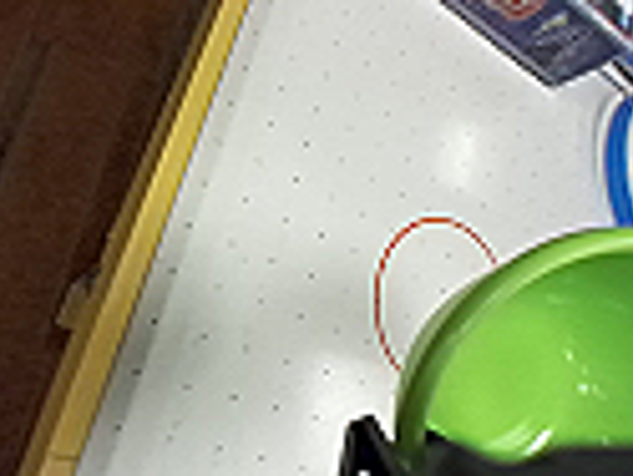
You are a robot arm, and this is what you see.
[request] What's the depth to point (549,169)? (Unit: inches) No need to be exact. Digits only.
[reply] 16
[request] Length of the straight line joining point (220,58) and point (68,412)? (Unit: inches) No need to be exact. Digits only.
[reply] 7
[request] Estimate how far from the lens point (103,346) is. (Unit: inches) No need to be exact. Digits only.
[reply] 8
[request] I'd like to know the distance between point (549,169) and point (184,245). (Unit: inches) No need to be exact. Digits only.
[reply] 13
[request] How far does the camera sit from point (220,58)? (Unit: inches) No need to be exact. Digits only.
[reply] 10
[request] Tell me how far into the scene point (68,412) sits, measured from the camera. (Unit: inches) No need to be exact. Digits only.
[reply] 7
